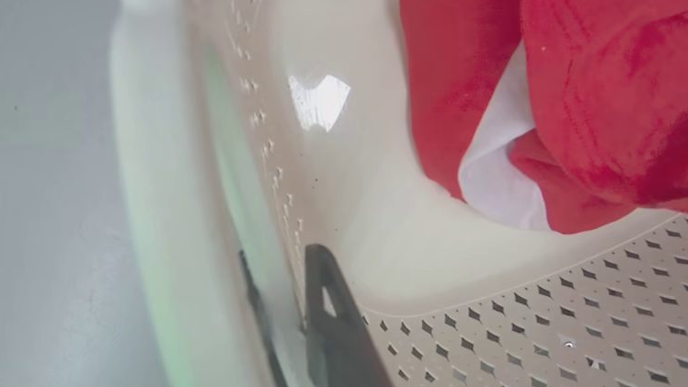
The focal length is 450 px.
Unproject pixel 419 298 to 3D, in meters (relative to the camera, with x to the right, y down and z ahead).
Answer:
(0.050, 0.069, 0.300)

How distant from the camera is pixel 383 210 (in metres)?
0.282

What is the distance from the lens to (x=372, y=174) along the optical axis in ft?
0.905

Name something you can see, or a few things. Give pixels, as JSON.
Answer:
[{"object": "white side handle", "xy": [159, 188]}]

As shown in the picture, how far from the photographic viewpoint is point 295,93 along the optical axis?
26.0 cm

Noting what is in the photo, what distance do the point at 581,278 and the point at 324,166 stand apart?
17.5 cm

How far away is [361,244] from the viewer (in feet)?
0.929

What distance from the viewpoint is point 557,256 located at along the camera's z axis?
30.6 cm

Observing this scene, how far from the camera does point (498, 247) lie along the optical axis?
0.297 metres

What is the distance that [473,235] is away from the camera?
0.292 m

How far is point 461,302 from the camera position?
0.983 ft

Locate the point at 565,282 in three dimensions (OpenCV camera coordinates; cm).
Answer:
(13.9, 5.7, 29.6)
